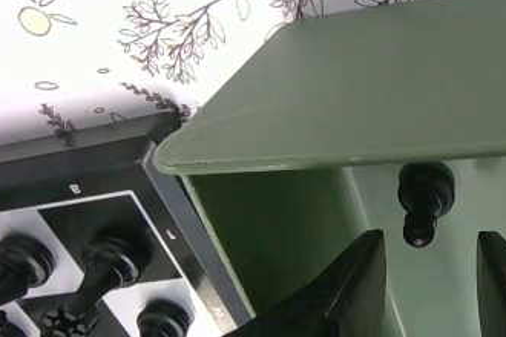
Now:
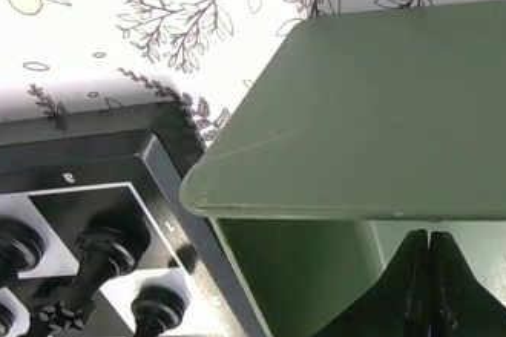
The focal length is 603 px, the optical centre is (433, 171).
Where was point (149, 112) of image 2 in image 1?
[150, 122]
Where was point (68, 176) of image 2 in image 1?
[74, 188]
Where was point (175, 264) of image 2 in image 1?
[178, 275]
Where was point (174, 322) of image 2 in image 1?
[178, 336]
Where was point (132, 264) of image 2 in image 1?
[136, 275]
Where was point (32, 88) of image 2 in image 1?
[44, 107]
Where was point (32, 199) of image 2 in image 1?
[42, 214]
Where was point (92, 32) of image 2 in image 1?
[96, 49]
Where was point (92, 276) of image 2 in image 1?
[96, 284]
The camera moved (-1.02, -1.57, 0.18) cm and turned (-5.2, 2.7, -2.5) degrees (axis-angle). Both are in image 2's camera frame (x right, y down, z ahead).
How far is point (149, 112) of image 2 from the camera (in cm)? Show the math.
Same point in image 1: (150, 122)
Lens distortion: small
With the camera's turn undone = (150, 122) rotated by (5.2, -2.7, 2.5) degrees = (114, 51)
Disparity in y = 51 - 112 = -61 px
Pixels from centre = 51 - 171 = -120 px
Depth = (focal length * move down - pixels from centre * move ahead) / disparity = (603 * (-1.57) - (-120) * 0.18) / (-61) = (-946.71 - (-21.6)) / (-61) = -925.11 / (-61) = 15.2 cm
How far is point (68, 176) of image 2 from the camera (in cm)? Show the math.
Same point in image 1: (74, 188)
Lens distortion: too large to triangulate
Depth: about 15.6 cm
